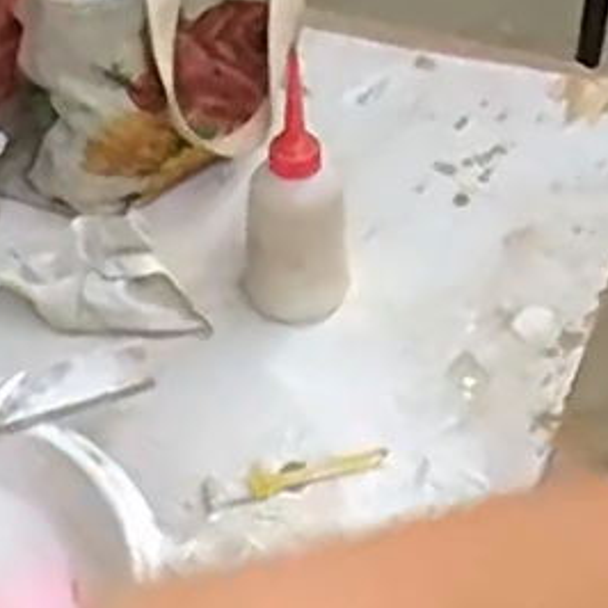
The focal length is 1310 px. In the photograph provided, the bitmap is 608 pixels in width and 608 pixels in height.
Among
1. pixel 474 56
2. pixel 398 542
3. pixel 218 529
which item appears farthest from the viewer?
pixel 474 56

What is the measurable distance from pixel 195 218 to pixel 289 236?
0.13 metres

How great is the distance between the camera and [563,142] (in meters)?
0.90

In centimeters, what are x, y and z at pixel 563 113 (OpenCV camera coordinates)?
(18.4, -13.5, 92.4)

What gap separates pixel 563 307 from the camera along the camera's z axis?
0.79m

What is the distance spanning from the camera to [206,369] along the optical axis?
0.79 metres

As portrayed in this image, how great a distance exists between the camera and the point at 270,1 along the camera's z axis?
0.81m

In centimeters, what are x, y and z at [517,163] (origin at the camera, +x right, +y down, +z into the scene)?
(14.6, -9.6, 89.3)

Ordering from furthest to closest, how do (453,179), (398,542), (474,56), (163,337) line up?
1. (474,56)
2. (453,179)
3. (163,337)
4. (398,542)

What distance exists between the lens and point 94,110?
0.81 metres

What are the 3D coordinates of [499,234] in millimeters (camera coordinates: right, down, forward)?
(127, -46, 854)

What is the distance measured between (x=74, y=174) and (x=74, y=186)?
10 mm

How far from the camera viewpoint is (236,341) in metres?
0.79

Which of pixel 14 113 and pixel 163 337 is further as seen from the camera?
pixel 14 113

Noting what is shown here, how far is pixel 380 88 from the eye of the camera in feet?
3.15

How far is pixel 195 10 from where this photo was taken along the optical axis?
31.61 inches

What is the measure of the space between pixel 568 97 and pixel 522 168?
8.3 cm

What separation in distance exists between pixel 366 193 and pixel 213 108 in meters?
0.12

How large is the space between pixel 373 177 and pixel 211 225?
115 mm

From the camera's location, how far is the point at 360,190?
876 mm

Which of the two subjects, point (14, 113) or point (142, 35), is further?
point (14, 113)

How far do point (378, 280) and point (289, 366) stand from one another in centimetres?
8.9

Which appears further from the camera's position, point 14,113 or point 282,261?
point 14,113
